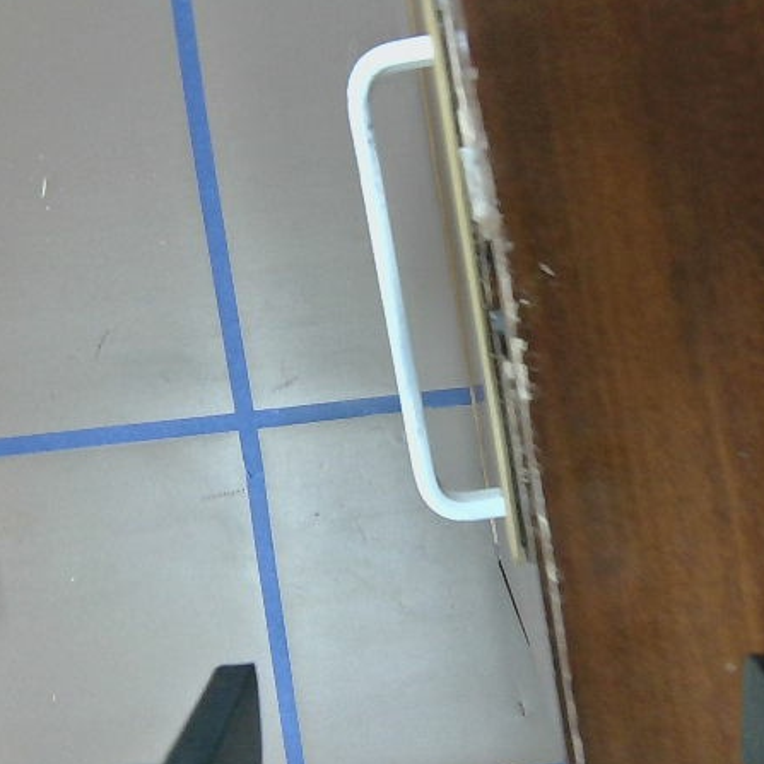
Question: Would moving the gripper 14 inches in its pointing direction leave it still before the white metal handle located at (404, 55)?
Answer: no

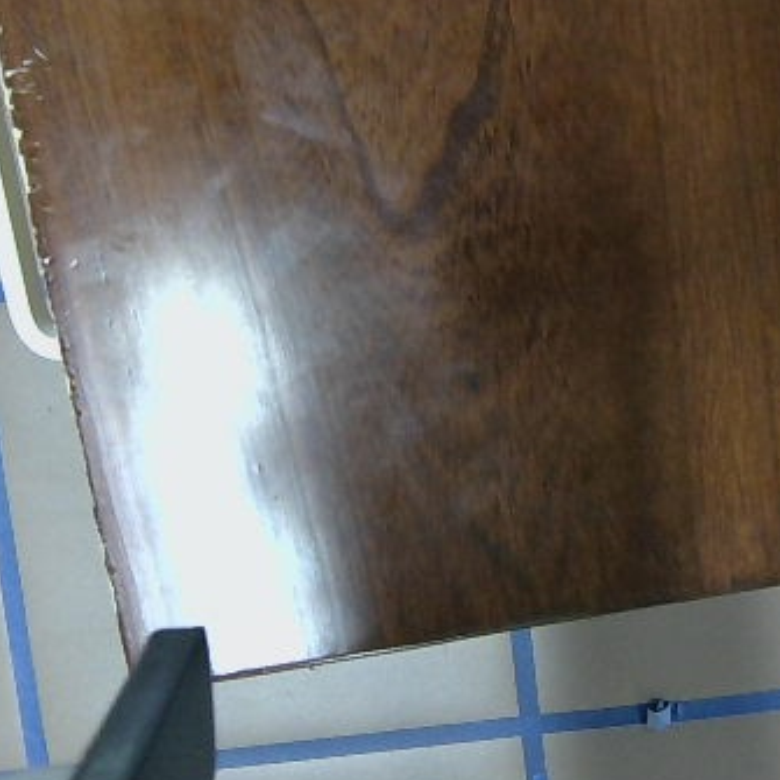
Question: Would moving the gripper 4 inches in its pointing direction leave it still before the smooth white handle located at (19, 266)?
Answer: yes

